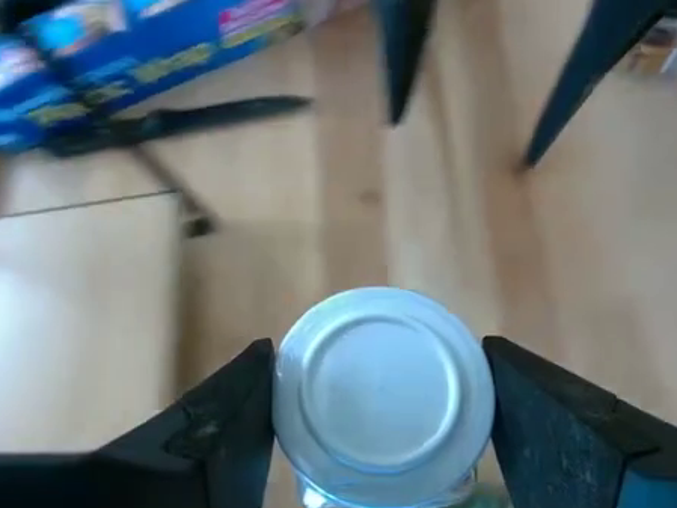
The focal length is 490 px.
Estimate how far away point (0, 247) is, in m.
0.303
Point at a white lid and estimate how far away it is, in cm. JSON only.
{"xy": [382, 385], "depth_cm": 9.4}
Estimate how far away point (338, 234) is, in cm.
30.7
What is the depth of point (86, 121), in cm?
37.4
